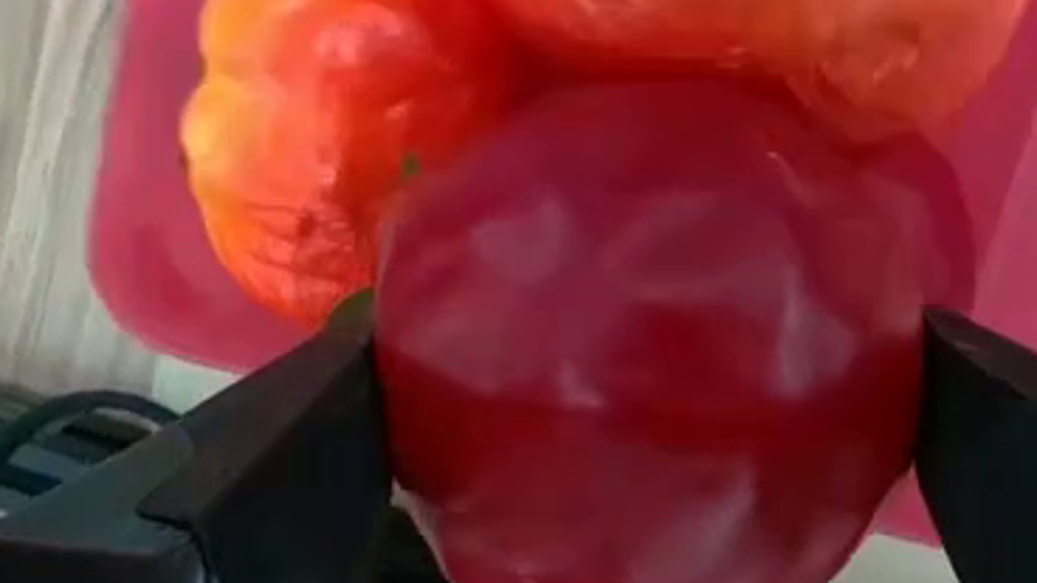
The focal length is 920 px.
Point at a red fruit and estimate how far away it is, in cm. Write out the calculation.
Location: (660, 280)
Endpoints: (382, 276), (910, 449)
Span in pixels = sqrt((910 - 382)^2 + (449 - 276)^2) = 556 px
Actual span ≈ 5.7 cm
Depth = focal length * actual span / span in pixels = 920 * 5.7 / 556 = 9.4 cm
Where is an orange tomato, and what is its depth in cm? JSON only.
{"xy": [353, 40], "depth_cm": 13.6}
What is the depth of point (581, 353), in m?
0.086
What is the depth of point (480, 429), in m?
0.089
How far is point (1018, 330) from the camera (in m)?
0.221
